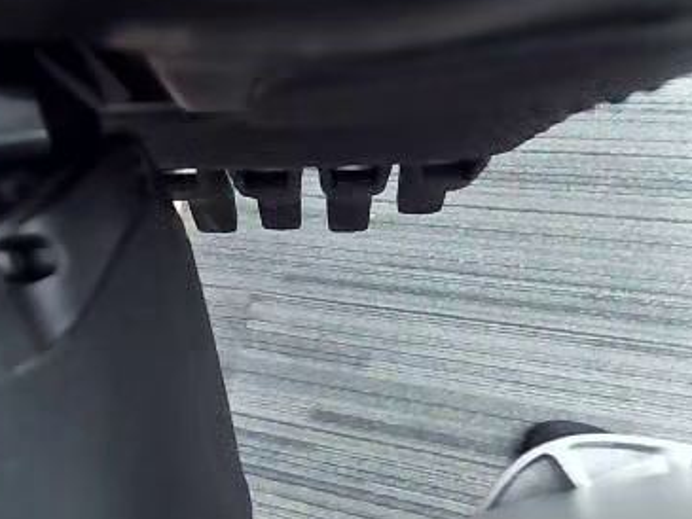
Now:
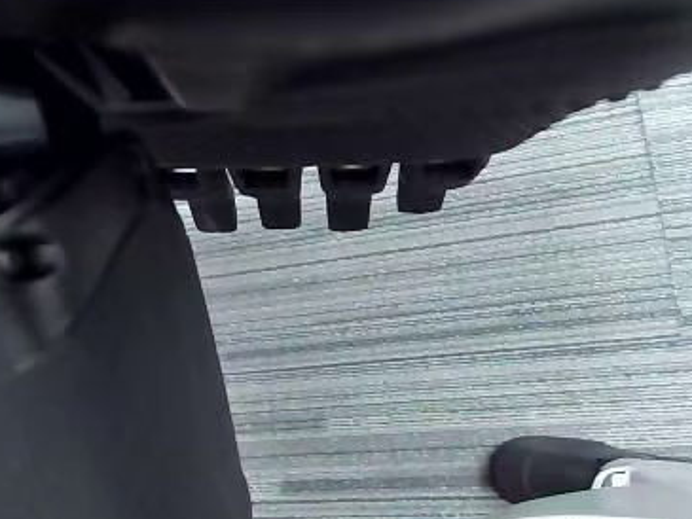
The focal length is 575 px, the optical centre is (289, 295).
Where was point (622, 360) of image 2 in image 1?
[690, 368]
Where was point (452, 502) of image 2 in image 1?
[477, 467]
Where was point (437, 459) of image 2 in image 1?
[471, 422]
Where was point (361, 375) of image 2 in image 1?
[415, 324]
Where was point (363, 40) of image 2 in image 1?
on the gripper
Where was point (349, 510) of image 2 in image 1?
[373, 450]
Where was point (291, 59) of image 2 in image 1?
on the gripper
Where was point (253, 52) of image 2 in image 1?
on the gripper
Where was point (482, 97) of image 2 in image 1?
on the gripper
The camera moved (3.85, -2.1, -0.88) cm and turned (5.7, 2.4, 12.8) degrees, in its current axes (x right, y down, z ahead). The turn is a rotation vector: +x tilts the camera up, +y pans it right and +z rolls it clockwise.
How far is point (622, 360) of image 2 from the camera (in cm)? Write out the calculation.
Same point in image 1: (690, 368)
Lens distortion: small
Corrected for the turn = (690, 368) rotated by (-5.7, -2.4, -12.8) degrees = (671, 337)
Shift in x = 671 - 622 = 49 px
Pixels from centre = 671 - 289 = 382 px
Depth = (focal length * move right - pixels from centre * move ahead) / shift = (575 * 3.85 - 382 * (-0.88)) / 49 = (2213.75 - (-336.16)) / 49 = 2549.91 / 49 = 52.0 cm
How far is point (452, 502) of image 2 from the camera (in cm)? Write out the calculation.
Same point in image 1: (477, 467)
Lens distortion: small
Corrected for the turn = (477, 467) rotated by (-5.7, -2.4, -12.8) degrees = (497, 483)
Shift in x = 497 - 452 = 45 px
Pixels from centre = 497 - 289 = 208 px
Depth = (focal length * move right - pixels from centre * move ahead) / shift = (575 * 3.85 - 208 * (-0.88)) / 45 = (2213.75 - (-183.04)) / 45 = 2396.79 / 45 = 53.3 cm
